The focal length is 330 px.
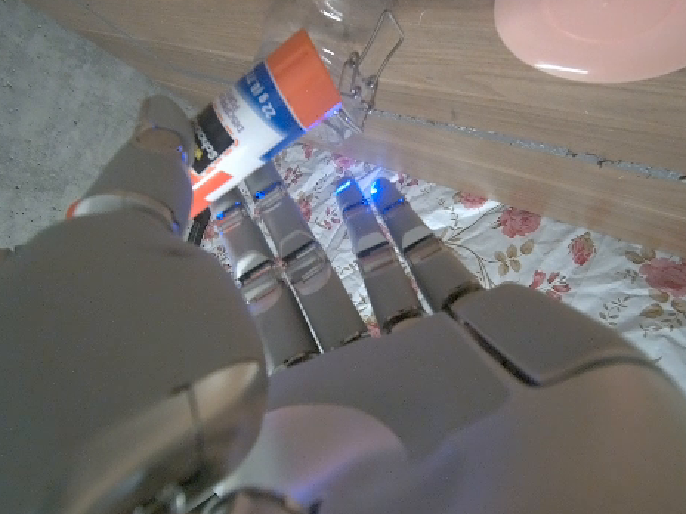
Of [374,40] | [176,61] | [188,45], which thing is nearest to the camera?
[374,40]

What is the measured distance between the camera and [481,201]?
1.950 feet

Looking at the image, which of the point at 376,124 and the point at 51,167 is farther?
the point at 51,167

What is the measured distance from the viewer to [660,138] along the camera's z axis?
0.240m

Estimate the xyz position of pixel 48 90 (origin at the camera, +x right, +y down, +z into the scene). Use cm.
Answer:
(-56.8, -29.4, 64.3)

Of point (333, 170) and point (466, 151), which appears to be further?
point (333, 170)

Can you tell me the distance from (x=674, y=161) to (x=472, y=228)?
13.33 inches

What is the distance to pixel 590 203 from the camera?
40.8cm

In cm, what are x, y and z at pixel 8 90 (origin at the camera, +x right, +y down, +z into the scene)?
(-60.5, -27.6, 60.3)

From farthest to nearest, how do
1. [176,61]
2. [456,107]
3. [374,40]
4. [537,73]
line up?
[176,61] → [456,107] → [374,40] → [537,73]

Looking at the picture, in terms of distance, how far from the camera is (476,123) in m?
0.333

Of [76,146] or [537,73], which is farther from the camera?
[76,146]

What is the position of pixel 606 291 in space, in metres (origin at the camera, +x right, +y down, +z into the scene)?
(0.390, 0.048, 0.488)

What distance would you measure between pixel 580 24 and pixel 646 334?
1.521 ft

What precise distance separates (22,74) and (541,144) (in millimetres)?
853

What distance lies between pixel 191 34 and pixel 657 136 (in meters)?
0.481

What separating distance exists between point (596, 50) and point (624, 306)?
17.01 inches

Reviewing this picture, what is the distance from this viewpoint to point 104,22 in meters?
0.510

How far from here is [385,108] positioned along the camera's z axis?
1.276 feet

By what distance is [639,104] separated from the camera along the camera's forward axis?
21.7 cm

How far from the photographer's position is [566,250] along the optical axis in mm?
522

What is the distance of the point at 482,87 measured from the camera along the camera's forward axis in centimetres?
27.0

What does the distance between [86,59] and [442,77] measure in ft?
2.461
